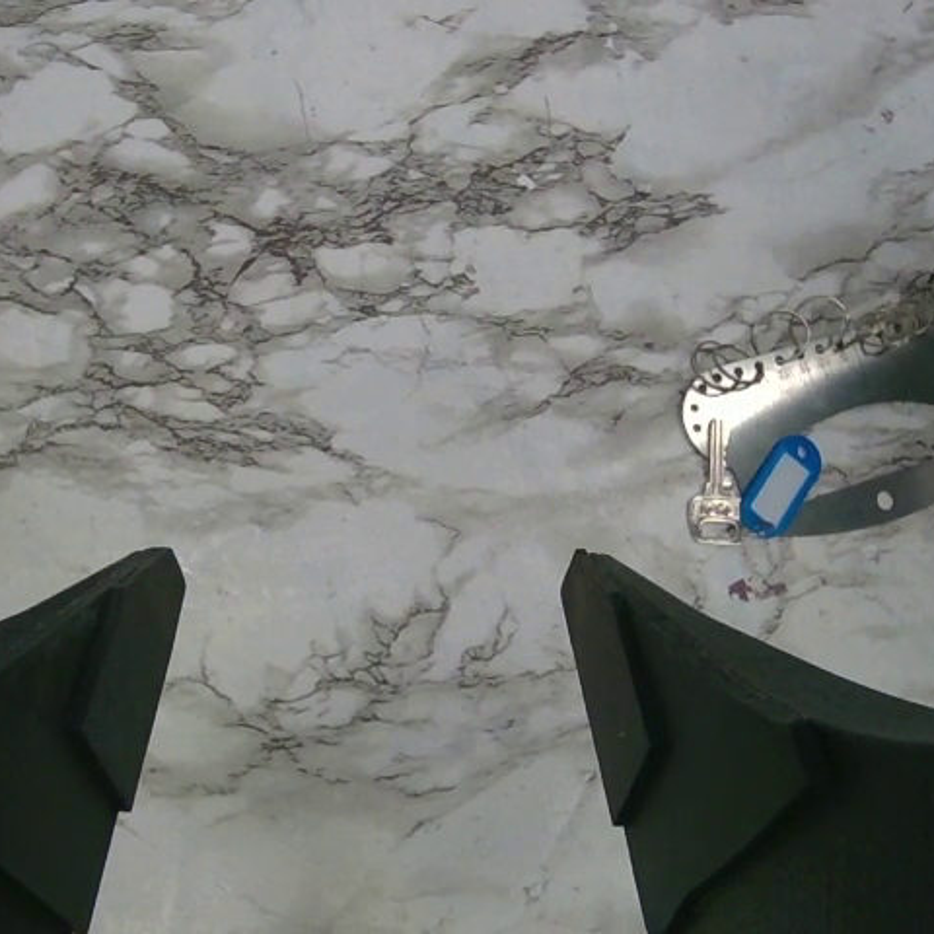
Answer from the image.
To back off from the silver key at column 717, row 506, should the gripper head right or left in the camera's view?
left
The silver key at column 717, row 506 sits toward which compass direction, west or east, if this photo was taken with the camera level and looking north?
east
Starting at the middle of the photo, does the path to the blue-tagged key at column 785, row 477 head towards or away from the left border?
away from
